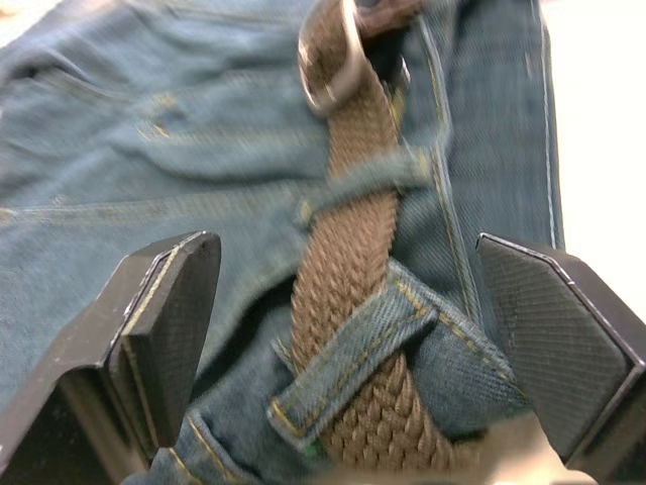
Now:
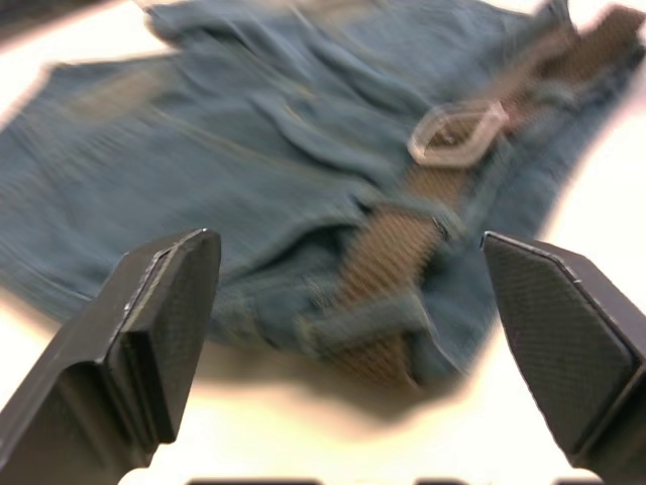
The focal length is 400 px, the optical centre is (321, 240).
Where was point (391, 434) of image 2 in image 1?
out of view
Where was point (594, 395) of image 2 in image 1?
on the gripper
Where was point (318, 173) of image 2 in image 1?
[223, 195]
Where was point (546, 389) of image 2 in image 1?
on the gripper
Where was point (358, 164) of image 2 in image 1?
[266, 158]
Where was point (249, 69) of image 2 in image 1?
[93, 103]
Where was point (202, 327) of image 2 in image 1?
on the gripper
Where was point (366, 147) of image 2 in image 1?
[267, 130]
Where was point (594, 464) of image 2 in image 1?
on the gripper
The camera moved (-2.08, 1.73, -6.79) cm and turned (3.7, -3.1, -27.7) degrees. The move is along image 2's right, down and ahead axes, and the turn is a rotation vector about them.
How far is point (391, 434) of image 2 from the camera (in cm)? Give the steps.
Same point in image 1: out of view, so can't triangulate
Depth ≈ 14.3 cm
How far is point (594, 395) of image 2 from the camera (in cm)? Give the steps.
Same point in image 1: it moves with the camera, so can't triangulate
Depth ≈ 6.3 cm
